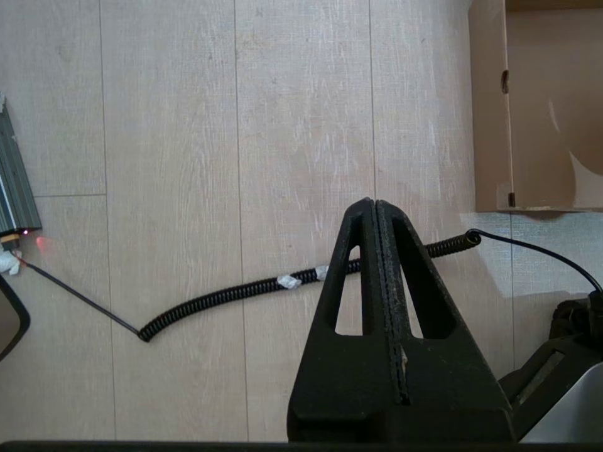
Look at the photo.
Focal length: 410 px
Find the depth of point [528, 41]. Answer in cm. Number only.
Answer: 58.6
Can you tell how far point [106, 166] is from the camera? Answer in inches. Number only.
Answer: 25.4
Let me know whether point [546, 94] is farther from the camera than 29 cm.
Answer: yes
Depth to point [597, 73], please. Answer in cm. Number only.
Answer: 57.6
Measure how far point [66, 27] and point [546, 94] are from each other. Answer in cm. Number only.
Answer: 73.2
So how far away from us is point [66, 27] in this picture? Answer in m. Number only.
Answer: 0.650
